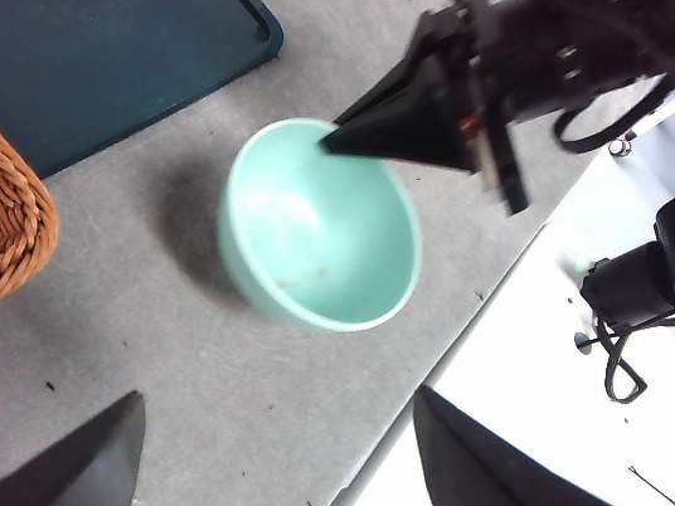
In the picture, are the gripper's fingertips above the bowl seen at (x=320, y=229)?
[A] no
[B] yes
A
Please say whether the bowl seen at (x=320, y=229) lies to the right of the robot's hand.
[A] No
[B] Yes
B
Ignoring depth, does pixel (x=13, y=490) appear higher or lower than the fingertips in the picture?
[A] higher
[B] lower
B
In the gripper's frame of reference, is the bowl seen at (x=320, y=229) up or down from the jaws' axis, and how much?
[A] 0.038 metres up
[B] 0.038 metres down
B
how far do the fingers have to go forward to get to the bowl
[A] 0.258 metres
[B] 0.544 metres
A
